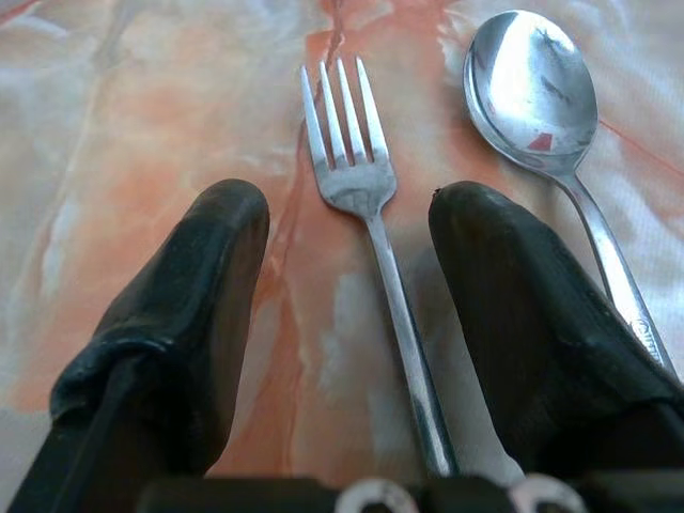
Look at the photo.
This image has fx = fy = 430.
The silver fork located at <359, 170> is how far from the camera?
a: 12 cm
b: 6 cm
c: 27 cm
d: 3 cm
a: 12 cm
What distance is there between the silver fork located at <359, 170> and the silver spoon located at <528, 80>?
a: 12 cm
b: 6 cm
b: 6 cm
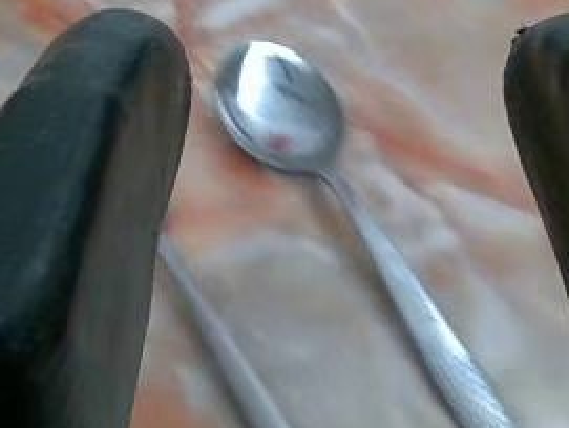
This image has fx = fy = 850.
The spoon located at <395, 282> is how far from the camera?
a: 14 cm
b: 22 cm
b: 22 cm
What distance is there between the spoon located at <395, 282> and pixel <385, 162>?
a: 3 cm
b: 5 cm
b: 5 cm
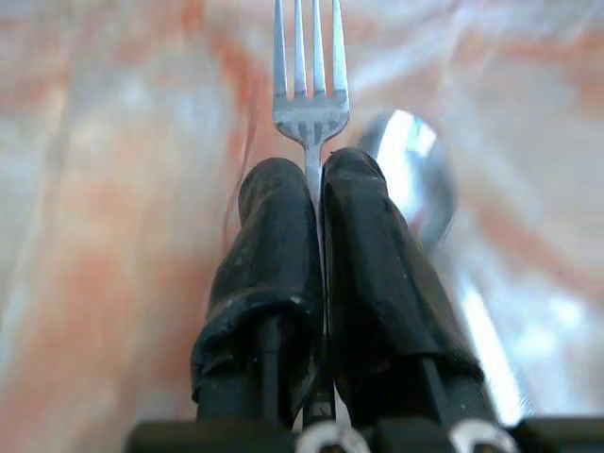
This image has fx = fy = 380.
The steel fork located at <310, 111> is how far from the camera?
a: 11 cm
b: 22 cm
a: 11 cm
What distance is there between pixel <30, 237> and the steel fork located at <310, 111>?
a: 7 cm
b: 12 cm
b: 12 cm
